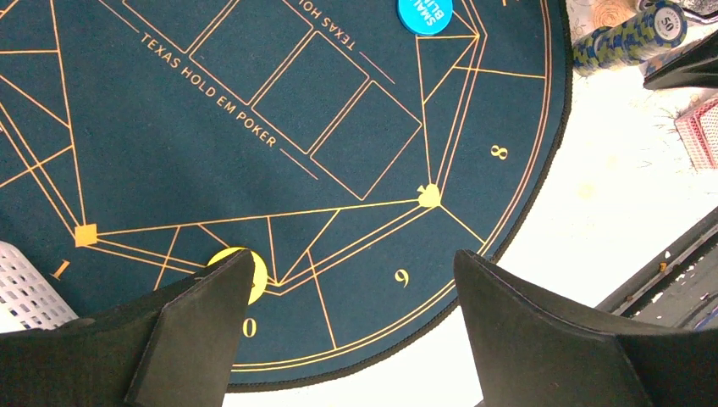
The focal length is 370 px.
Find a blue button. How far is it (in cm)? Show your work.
Pixel: (427, 20)
Opposite edges: (400, 17), (450, 17)
Apparent span = 450 − 400 = 50 px
Physical span ≈ 4.6 cm
Depth = focal length × physical span ÷ apparent span = 370 × 4.6 ÷ 50 = 34.0 cm
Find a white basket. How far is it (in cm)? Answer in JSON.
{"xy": [33, 303], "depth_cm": 23.7}
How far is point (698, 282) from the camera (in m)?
0.394
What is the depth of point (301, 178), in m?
0.314
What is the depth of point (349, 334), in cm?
32.7
